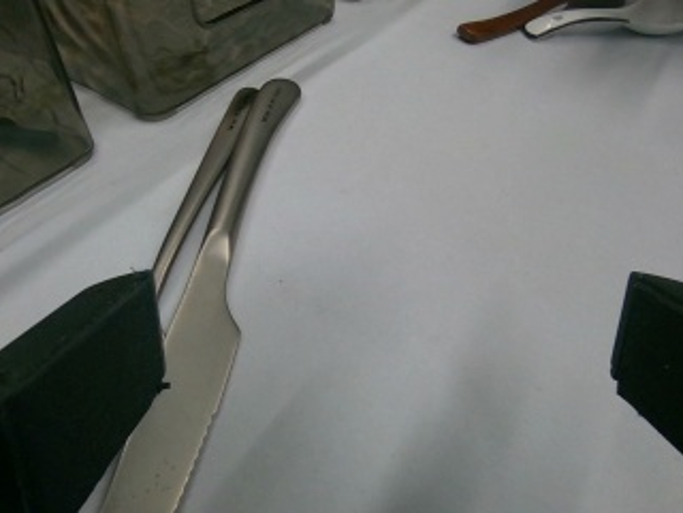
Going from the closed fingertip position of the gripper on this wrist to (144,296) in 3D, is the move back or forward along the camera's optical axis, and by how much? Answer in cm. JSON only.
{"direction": "back", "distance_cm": 3.5}

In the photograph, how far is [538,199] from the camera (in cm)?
19.7

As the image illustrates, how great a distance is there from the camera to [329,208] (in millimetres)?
184

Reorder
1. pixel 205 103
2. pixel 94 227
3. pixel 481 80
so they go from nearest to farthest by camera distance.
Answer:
pixel 94 227 < pixel 205 103 < pixel 481 80

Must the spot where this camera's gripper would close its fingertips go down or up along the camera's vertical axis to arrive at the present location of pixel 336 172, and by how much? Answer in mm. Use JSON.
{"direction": "up", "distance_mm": 43}

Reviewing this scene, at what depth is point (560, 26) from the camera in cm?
29.1

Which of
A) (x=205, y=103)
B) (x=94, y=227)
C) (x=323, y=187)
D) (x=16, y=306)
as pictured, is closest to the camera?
(x=16, y=306)

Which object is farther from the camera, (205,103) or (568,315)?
(205,103)

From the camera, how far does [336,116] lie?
22.4 cm

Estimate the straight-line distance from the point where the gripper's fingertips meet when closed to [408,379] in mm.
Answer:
42

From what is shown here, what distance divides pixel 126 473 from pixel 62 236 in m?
0.091

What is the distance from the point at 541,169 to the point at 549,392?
0.361ft

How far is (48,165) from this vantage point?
17.7cm

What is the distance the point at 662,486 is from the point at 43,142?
0.753 feet

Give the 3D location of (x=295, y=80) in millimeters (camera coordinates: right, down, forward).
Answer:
(-24, -92, 241)

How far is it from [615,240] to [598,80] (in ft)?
0.438

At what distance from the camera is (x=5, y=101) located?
15.3 cm

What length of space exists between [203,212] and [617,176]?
0.606 ft

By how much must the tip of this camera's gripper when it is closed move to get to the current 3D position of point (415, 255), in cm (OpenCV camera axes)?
(1.7, -0.8, 5.9)

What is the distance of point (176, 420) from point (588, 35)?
13.22 inches

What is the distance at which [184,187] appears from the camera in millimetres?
186

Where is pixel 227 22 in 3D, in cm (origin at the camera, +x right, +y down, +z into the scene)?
(-5.3, -10.9, 21.5)

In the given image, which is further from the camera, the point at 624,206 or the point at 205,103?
the point at 205,103

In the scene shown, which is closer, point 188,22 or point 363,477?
point 363,477

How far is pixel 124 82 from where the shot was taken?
200 millimetres

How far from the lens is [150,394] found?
8.0 cm

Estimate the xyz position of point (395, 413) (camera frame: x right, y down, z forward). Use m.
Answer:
(0.016, 0.045, 0.134)
